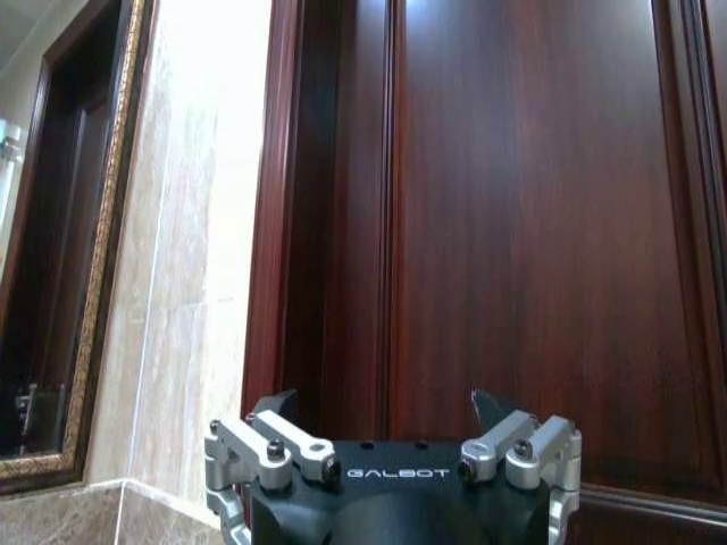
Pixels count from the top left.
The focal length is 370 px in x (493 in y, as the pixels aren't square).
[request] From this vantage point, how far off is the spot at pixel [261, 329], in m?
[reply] ~0.586 m.
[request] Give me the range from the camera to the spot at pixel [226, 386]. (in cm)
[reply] ~66.0 cm.
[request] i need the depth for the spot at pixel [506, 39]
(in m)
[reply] ~0.541 m.
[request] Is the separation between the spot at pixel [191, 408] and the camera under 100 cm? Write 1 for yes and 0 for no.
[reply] 1
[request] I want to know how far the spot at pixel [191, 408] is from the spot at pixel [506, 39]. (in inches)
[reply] ~28.5 in.
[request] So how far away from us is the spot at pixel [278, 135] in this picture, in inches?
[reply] ~25.2 in.
